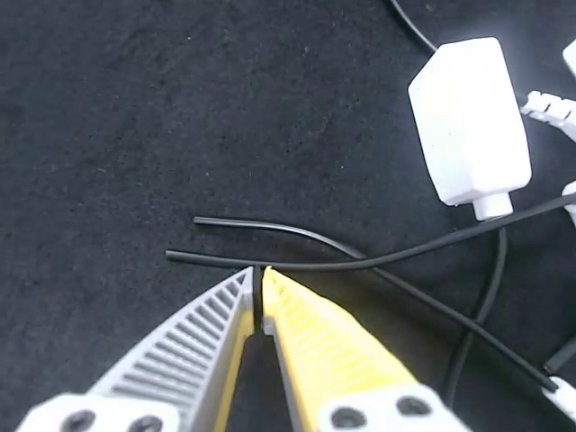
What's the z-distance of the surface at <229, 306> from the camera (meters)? 0.112
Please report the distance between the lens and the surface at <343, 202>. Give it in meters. 0.147
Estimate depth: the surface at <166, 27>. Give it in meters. 0.156
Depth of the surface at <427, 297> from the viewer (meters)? 0.138
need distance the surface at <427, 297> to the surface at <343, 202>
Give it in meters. 0.043
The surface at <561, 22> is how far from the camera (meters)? 0.161
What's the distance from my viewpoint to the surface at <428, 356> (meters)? 0.139
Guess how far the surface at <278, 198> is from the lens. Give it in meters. 0.146
